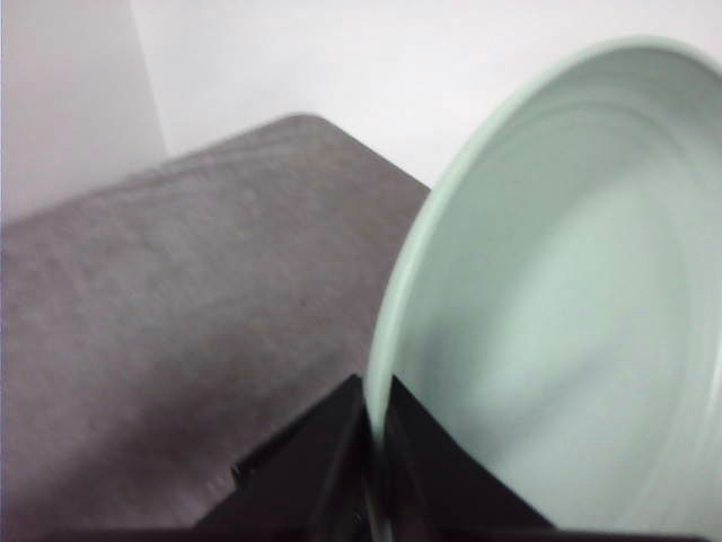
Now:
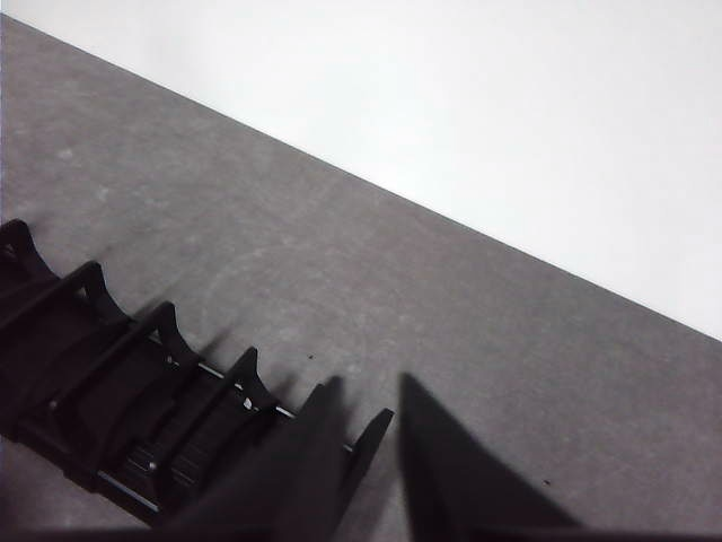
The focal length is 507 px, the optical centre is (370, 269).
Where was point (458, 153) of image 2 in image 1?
out of view
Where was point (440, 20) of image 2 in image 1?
out of view
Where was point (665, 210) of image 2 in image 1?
out of view
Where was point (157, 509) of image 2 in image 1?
out of view
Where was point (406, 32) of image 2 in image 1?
out of view
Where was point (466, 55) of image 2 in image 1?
out of view
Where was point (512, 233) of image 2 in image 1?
out of view
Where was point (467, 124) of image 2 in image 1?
out of view
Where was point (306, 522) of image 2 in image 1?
on the gripper
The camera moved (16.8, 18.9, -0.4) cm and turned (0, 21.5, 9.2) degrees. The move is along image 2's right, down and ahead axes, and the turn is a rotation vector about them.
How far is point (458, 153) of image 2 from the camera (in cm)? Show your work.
In image 1: out of view, so can't triangulate
Depth ≈ 60.5 cm
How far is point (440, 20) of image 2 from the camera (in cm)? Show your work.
In image 1: out of view, so can't triangulate
Depth ≈ 52.8 cm
